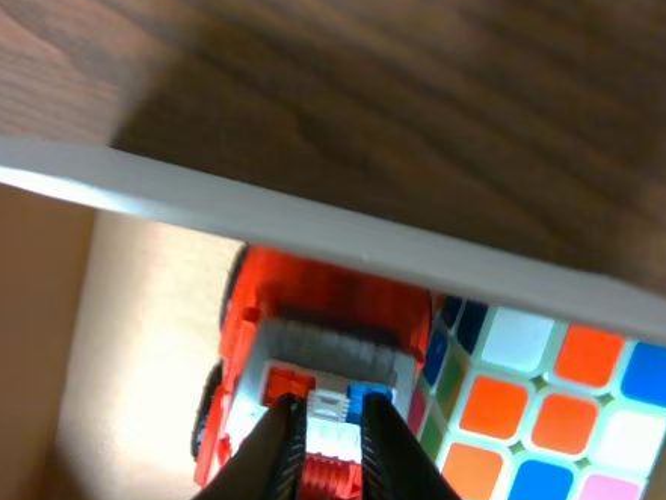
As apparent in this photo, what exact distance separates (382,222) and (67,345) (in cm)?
12.1

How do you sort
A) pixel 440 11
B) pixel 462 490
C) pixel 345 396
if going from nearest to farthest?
pixel 345 396 → pixel 462 490 → pixel 440 11

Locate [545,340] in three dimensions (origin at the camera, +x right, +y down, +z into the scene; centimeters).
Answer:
(5.4, 2.3, 12.3)

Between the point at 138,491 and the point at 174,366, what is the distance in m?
0.054

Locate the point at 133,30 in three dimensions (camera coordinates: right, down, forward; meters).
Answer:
(-0.067, -0.074, 0.164)

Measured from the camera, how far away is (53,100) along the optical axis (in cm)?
16.6

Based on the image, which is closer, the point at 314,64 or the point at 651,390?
the point at 651,390

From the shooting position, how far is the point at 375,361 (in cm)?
11.3

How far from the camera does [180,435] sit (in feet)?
0.605

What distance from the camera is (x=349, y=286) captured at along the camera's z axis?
5.02 inches

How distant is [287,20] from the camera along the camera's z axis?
0.165 metres

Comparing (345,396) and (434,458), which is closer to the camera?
(345,396)

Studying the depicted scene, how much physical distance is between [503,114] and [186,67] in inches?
4.37

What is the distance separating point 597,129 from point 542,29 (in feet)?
0.131

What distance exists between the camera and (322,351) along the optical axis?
0.112 metres

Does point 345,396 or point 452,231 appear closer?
point 345,396

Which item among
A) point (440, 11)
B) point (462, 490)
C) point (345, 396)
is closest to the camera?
point (345, 396)

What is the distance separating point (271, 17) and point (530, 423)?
148 mm

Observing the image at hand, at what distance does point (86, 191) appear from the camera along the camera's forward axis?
72 mm

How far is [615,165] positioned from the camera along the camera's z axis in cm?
17.6

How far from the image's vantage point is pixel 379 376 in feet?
0.368

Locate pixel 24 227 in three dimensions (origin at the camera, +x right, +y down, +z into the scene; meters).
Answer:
(-0.080, -0.006, 0.126)

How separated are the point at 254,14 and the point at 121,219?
8.4 centimetres
